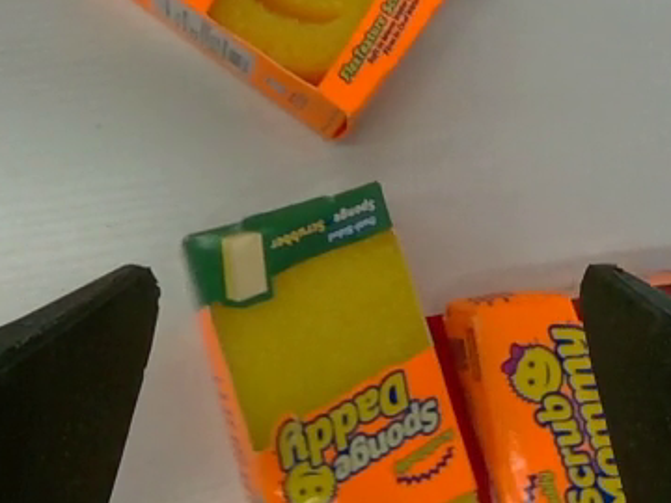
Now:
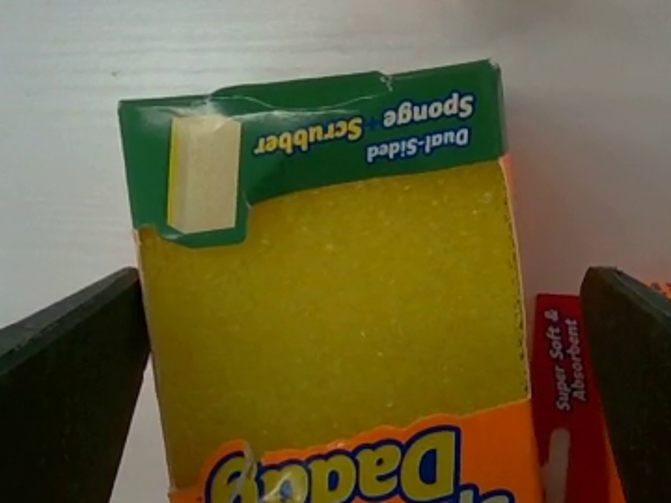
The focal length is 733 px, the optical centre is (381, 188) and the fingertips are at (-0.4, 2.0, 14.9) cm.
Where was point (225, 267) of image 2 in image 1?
[262, 315]
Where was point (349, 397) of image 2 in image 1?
[342, 370]
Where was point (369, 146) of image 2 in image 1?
[329, 233]
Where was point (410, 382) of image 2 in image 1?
[373, 353]
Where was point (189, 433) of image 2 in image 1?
[258, 417]
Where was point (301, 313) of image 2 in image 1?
[307, 331]
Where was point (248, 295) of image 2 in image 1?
[277, 328]
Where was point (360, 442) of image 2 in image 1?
[355, 392]
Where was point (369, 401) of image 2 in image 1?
[354, 369]
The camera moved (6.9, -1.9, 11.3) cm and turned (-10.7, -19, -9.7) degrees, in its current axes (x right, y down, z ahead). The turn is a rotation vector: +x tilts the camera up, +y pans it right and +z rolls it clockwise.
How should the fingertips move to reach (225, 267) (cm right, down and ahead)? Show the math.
Same point in image 1: (262, 315)
Lens distortion: small
Corrected for the turn = (262, 315) rotated by (10.7, 19, 9.7) degrees = (499, 175)
Parallax in x = 499 − 225 = 274 px
Pixels from centre = 499 − 381 = 118 px
Depth = (focal length × move right − pixels from centre × move ahead) / parallax = (733 × 6.9 − 118 × 11.3) / 274 = (5057.7 − 1333.4) / 274 = 3724.3 / 274 = 13.6 cm
Right of the camera = (x − centre x) × depth / focal length = (225 − 381) × 13.6 / 733 = -2.9 cm
Down from the camera = (y − centre y) × depth / focal length = (267 − 188) × 13.6 / 733 = 1.5 cm
From the fingertips = (right, down, depth) − fingertips = (-2.9, 1.5, 13.6) − (-0.4, 2.0, 14.9) = (-2.5, -0.5, -1.3) cm
Between the fingers? maybe
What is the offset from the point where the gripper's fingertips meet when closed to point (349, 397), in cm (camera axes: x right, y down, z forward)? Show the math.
Same point in image 1: (342, 370)
Lens distortion: small
Corrected for the turn = (342, 370) rotated by (10.7, 19, 9.7) degrees = (568, 244)
Parallax in x = 568 − 349 = 219 px
Pixels from centre = 568 − 381 = 187 px
Depth = (focal length × move right − pixels from centre × move ahead) / parallax = (733 × 6.9 − 187 × 11.3) / 219 = (5057.7 − 2113.1) / 219 = 2944.6 / 219 = 13.4 cm
Right of the camera = (x − centre x) × depth / focal length = (349 − 381) × 13.4 / 733 = -0.6 cm
Down from the camera = (y − centre y) × depth / focal length = (397 − 188) × 13.4 / 733 = 3.8 cm
From the fingertips = (right, down, depth) − fingertips = (-0.6, 3.8, 13.4) − (-0.4, 2.0, 14.9) = (-0.2, 1.8, -1.5) cm
Between the fingers? yes
